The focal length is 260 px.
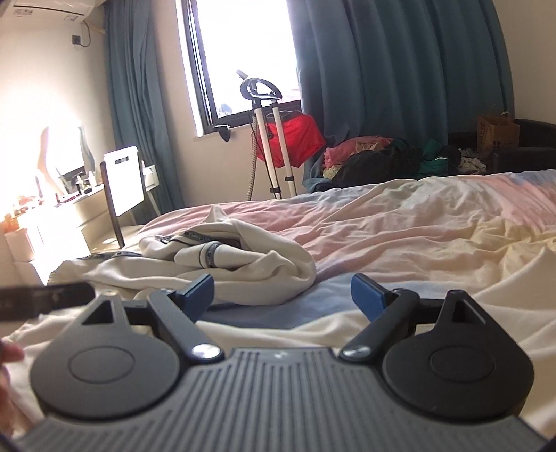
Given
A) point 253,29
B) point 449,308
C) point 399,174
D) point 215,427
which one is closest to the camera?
point 215,427

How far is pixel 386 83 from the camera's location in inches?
56.12

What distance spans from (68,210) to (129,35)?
157.2cm

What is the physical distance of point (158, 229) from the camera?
0.66m

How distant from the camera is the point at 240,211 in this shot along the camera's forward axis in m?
0.67

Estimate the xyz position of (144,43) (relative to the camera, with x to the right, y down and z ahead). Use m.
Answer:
(-1.134, -1.408, 1.535)

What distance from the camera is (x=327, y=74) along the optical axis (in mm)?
1449

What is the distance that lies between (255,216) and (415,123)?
4.602 feet

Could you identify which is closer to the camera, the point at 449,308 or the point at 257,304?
the point at 449,308

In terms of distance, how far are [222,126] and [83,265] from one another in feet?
5.16

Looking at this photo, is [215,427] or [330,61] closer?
[215,427]

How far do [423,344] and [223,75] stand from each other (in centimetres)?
213.4

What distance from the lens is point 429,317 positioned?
0.08 metres

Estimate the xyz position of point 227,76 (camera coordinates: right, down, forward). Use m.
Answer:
(-0.438, -1.094, 1.784)

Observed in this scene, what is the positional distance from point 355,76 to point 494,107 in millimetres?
1105

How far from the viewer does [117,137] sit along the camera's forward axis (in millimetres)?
1840

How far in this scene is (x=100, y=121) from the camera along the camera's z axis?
168.1 cm

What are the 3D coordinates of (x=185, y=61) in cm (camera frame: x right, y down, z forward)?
(-76.9, -122.0, 167.8)

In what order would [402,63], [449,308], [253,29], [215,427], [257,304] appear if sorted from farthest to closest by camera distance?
[253,29], [402,63], [257,304], [449,308], [215,427]

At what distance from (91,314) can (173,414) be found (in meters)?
0.05

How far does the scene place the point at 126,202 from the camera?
138.4 cm

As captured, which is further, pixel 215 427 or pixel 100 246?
pixel 100 246

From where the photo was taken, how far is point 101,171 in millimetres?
1158
